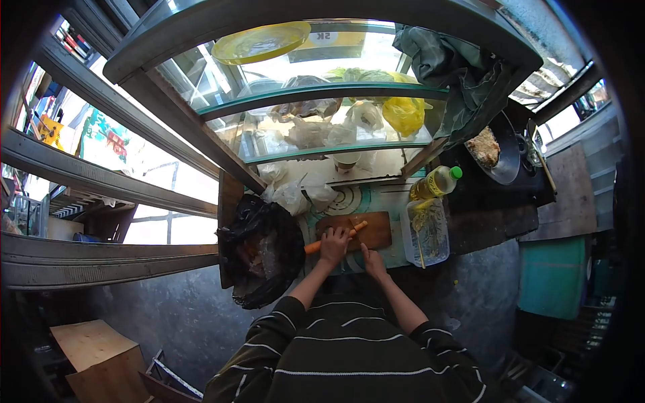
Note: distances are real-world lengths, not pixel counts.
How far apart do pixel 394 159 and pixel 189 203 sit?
0.611m

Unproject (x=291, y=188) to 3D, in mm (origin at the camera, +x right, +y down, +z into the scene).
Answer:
(-47, -40, 431)

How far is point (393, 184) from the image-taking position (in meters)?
0.657

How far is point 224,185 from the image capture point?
0.534 meters

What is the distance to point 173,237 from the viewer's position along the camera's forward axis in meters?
1.455

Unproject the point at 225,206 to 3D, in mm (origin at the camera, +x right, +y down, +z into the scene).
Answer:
(-242, -3, 530)

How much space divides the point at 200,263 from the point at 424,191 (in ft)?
2.075

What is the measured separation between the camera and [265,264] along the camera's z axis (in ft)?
1.651

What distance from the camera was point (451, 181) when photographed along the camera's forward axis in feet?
1.490

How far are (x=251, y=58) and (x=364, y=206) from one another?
1.726ft

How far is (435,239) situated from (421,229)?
0.201 ft

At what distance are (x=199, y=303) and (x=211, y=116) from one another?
1605 mm

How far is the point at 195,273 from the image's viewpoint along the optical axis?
4.453 ft

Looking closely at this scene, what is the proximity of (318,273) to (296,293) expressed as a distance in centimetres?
8.7

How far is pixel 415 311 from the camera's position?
0.370 m

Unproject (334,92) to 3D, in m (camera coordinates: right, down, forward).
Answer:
(0.027, -0.153, 0.244)

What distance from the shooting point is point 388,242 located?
61.9 cm

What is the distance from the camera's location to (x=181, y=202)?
0.382 m
